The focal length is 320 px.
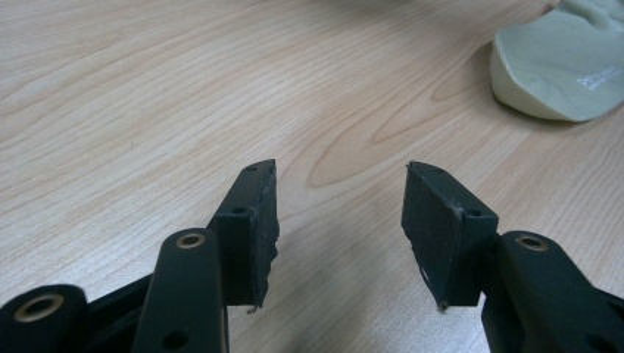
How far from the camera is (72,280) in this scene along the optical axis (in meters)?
0.10

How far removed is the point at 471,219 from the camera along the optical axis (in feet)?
0.23

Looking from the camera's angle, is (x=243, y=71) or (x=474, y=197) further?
(x=243, y=71)

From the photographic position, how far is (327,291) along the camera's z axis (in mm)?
108

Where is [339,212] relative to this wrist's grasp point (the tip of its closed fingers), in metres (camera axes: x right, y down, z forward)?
(0.001, 0.007, 0.013)

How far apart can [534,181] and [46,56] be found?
9.67 inches

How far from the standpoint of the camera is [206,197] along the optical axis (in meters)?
0.12

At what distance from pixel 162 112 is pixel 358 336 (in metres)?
0.12

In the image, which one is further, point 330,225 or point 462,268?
point 330,225

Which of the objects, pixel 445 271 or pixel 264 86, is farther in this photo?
pixel 264 86

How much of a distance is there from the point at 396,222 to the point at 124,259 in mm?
99

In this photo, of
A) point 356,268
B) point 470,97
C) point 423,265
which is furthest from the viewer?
point 470,97

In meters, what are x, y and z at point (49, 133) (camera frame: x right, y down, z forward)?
(-0.111, -0.018, 0.133)

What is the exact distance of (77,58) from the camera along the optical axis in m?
0.16

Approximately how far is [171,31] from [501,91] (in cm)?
18.5

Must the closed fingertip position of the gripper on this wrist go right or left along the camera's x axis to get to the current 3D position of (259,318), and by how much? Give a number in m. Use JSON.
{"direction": "left", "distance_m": 0.026}

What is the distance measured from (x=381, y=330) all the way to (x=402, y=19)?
0.20 m

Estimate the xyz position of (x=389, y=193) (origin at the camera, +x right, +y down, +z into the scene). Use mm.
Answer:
(32, 7, 134)

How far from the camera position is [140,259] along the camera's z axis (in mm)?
108

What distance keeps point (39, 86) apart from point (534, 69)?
26.7 centimetres

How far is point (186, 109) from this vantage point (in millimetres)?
149

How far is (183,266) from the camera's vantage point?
0.197ft

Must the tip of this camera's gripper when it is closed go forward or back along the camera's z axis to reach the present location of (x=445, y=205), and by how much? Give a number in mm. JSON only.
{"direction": "back", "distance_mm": 38}

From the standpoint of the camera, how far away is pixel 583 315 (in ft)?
0.16

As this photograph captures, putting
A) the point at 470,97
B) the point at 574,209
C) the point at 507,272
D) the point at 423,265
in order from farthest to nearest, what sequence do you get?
the point at 470,97 > the point at 574,209 > the point at 423,265 > the point at 507,272

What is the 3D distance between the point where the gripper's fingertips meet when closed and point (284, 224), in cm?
2.4

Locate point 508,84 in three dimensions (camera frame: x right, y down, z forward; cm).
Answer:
(10.0, -4.7, 16.2)
